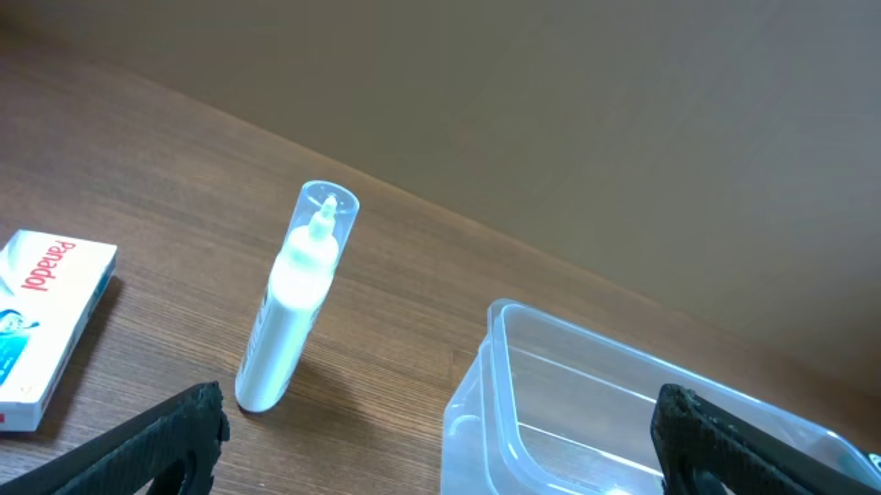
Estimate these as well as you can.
In the left-right direction, the container at (552, 404) is displaced from the claw by 7.8 centimetres to the right.
I need to move sideways to line up with the bottle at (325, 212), and the move is 5.7 centimetres to the left.
Seen from the camera, the white box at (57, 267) lies at a depth of 24.9 centimetres.
For the fingertips to be even with the container at (552, 404), the arm must advance 16.2 centimetres.
